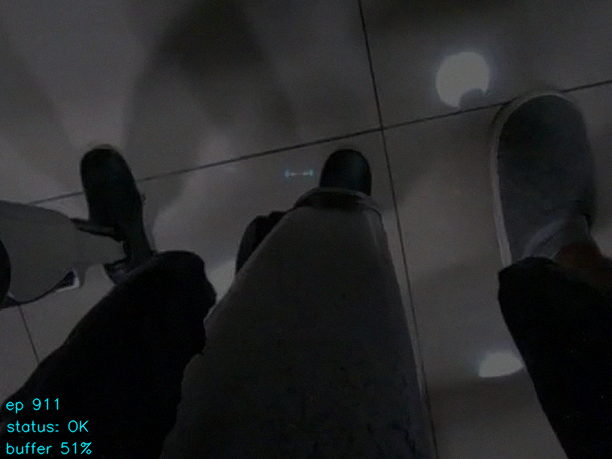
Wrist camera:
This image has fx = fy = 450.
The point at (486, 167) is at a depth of 539 mm.
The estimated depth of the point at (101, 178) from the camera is 563 mm.
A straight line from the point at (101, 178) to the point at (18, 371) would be 317 mm long.
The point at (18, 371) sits 638 mm from the camera.
